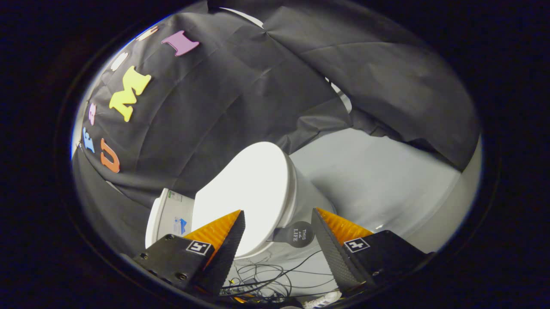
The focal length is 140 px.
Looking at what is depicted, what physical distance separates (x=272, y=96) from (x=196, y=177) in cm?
96.9

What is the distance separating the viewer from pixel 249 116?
904mm

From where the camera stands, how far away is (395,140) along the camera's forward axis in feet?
1.640

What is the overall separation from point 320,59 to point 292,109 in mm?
488

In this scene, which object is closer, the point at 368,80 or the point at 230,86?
the point at 368,80

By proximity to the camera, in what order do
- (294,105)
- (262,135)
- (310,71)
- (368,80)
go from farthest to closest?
(262,135) > (294,105) > (310,71) > (368,80)

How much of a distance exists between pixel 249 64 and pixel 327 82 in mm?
531

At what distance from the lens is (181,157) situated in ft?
2.862

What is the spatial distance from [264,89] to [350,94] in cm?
52.8

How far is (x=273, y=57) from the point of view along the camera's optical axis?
2.033 ft

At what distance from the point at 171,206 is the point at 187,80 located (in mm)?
804

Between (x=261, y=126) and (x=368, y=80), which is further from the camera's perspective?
(x=261, y=126)

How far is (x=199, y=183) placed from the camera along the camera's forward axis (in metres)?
1.087

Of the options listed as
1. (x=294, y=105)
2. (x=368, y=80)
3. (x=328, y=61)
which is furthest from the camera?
(x=294, y=105)

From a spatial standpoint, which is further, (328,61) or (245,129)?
(245,129)

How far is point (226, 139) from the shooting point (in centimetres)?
94.9

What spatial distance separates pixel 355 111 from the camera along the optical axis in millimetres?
739

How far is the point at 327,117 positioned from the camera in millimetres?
913

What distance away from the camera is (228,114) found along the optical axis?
841 millimetres

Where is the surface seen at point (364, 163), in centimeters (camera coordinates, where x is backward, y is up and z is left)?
(-57.3, -3.7, -41.2)

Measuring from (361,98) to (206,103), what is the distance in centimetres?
88.7

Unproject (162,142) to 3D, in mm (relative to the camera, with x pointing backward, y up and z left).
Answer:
(-732, 116, 854)

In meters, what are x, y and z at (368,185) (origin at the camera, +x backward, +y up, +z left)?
(-0.489, -0.140, -0.382)
